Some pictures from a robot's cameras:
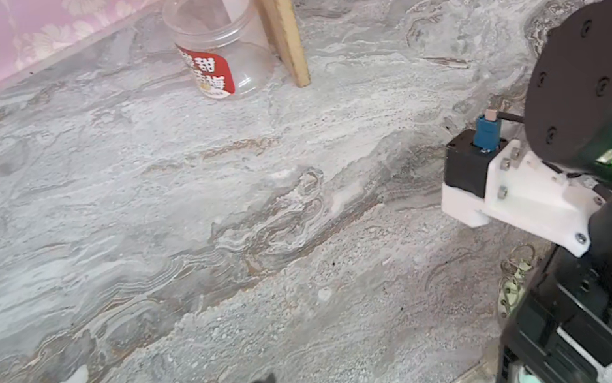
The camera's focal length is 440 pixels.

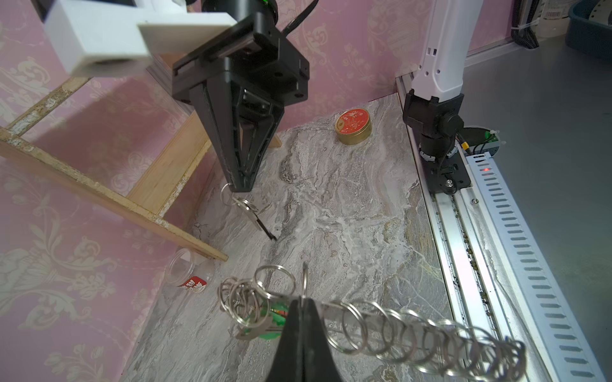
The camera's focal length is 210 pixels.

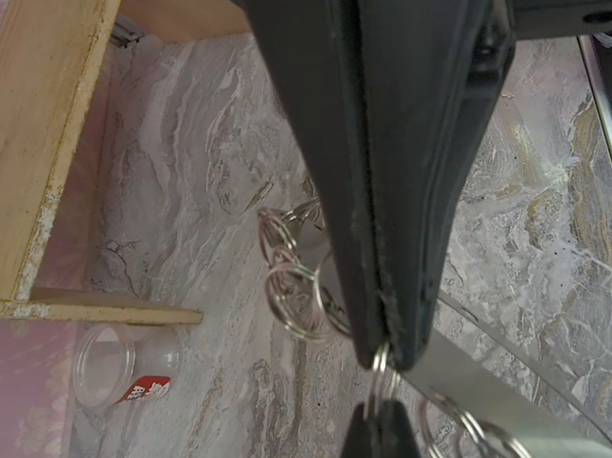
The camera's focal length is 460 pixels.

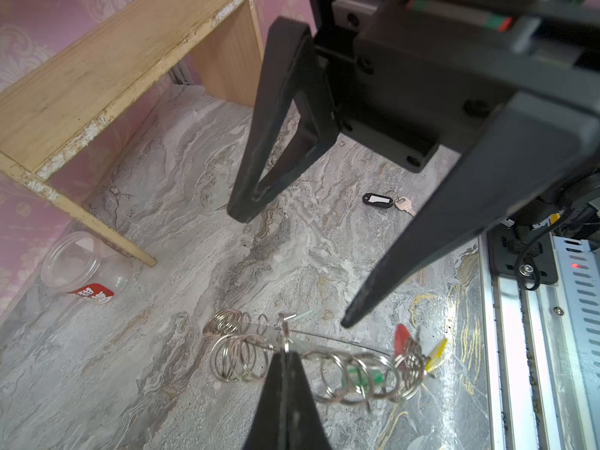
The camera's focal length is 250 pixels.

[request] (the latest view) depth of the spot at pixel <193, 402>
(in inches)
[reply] Roughly 12.5 inches.
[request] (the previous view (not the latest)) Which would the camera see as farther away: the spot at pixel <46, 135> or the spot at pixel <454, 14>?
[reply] The spot at pixel <46, 135>.
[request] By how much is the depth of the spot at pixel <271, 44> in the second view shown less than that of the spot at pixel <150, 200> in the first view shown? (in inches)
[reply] 11.6 inches.
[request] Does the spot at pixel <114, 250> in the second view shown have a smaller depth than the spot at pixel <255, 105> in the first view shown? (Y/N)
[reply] N.
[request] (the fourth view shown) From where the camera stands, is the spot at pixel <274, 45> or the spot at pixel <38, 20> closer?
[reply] The spot at pixel <274, 45>.
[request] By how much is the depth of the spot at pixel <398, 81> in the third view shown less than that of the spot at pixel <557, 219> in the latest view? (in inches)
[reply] 11.0 inches.
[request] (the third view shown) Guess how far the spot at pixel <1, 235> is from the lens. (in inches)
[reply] Roughly 18.3 inches.
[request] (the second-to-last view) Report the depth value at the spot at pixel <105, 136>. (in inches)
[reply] Roughly 31.7 inches.
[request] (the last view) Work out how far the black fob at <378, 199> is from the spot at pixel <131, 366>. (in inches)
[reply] Roughly 17.2 inches.
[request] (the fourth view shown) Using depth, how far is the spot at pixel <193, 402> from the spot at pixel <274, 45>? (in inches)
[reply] Roughly 14.8 inches.
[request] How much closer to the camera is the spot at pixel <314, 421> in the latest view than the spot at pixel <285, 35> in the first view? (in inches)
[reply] 13.8 inches.
